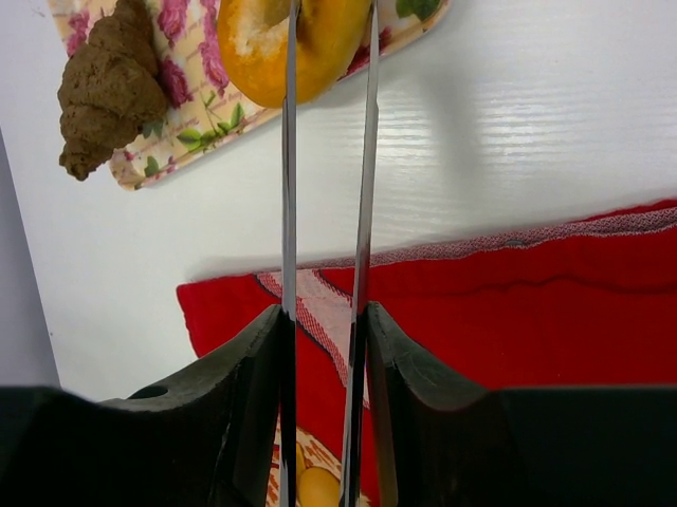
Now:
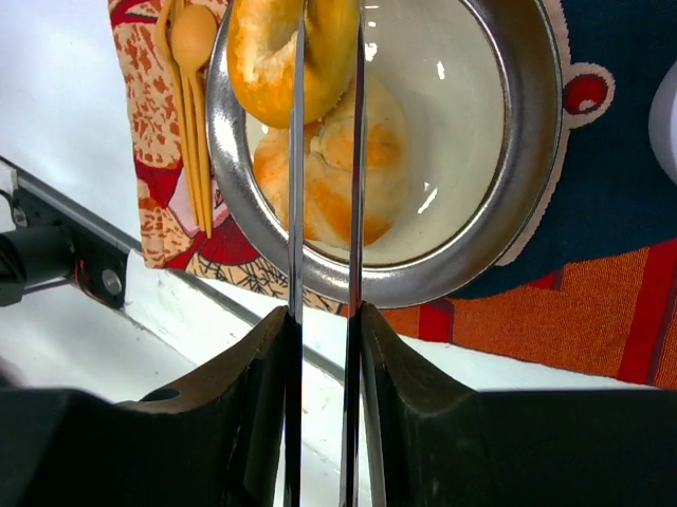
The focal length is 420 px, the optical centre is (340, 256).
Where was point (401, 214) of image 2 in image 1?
out of view
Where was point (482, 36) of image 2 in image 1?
out of view
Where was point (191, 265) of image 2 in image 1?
out of view
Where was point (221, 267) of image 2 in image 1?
out of view
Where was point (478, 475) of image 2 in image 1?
on the gripper
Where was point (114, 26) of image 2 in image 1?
hidden
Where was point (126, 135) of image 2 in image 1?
out of view
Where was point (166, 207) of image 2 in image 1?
out of view
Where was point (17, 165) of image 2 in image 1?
out of view
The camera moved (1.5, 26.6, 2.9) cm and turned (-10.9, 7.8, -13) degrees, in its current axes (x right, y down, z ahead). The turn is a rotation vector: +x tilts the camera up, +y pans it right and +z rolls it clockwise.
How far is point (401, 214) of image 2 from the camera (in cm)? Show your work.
In image 1: out of view, so can't triangulate
Estimated depth ≈ 25.0 cm
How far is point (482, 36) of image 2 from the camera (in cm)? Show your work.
In image 1: out of view, so can't triangulate
Estimated depth ≈ 20.5 cm
